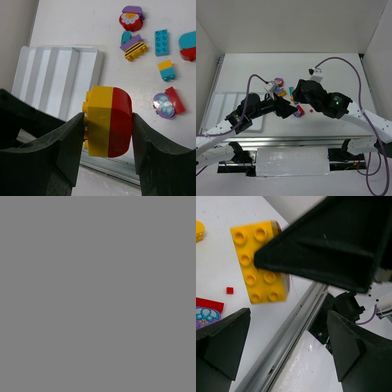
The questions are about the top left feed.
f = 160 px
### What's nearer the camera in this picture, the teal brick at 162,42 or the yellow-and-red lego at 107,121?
The yellow-and-red lego, I think.

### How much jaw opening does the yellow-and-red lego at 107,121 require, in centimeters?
It's about 4.0 centimeters across.

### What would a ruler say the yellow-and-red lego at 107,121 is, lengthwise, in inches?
That's around 2.6 inches.

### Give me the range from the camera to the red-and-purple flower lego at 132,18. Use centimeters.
It's about 44.0 centimeters away.

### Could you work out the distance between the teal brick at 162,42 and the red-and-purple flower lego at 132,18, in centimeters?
That's roughly 11.3 centimeters.

